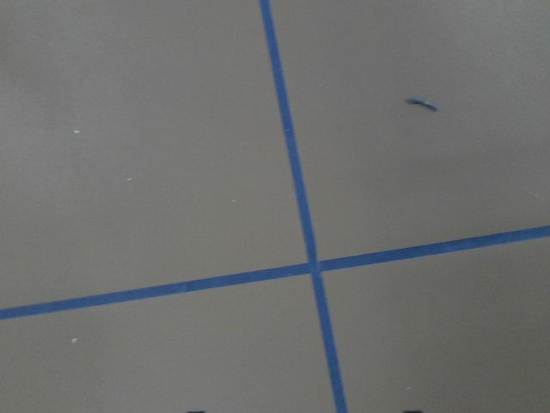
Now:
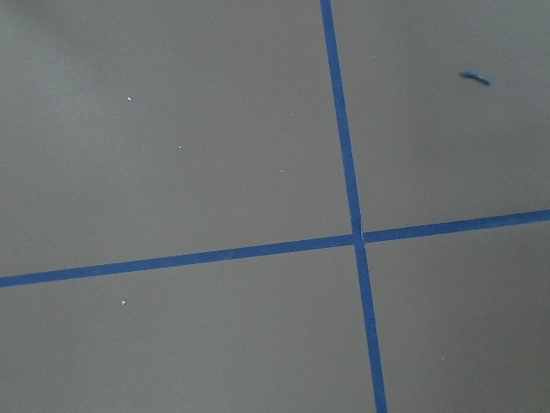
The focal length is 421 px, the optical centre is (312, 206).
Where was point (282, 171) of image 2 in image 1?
[235, 201]
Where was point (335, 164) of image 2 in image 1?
[288, 192]
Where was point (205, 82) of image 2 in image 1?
[156, 112]
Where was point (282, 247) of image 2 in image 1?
[236, 278]
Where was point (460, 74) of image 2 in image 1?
[406, 100]
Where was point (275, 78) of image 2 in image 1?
[226, 107]
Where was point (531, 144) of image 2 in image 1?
[483, 167]
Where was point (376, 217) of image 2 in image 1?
[331, 244]
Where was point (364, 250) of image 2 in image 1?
[321, 279]
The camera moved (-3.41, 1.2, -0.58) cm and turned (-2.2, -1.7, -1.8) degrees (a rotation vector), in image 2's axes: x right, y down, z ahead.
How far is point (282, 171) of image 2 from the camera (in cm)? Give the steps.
Match in image 1: (235, 201)
Lens distortion: small
Corrected for the turn = (235, 201) rotated by (2.2, 1.7, 1.8) degrees = (248, 183)
Shift in x = 248 - 282 = -34 px
Pixels from centre = 248 - 312 = -64 px
Depth = (focal length · move right - pixels from centre · move ahead) / shift = (421 · (-3.41) - (-64) · (-0.58)) / (-34) = (-1435.61 - 37.12) / (-34) = -1472.73 / (-34) = 43.3 cm
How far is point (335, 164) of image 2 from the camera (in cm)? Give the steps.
Match in image 1: (288, 192)
Lens distortion: small
Corrected for the turn = (288, 192) rotated by (2.2, 1.7, 1.8) degrees = (301, 175)
Shift in x = 301 - 335 = -34 px
Pixels from centre = 301 - 312 = -11 px
Depth = (focal length · move right - pixels from centre · move ahead) / shift = (421 · (-3.41) - (-11) · (-0.58)) / (-34) = (-1435.61 - 6.38) / (-34) = -1441.99 / (-34) = 42.4 cm
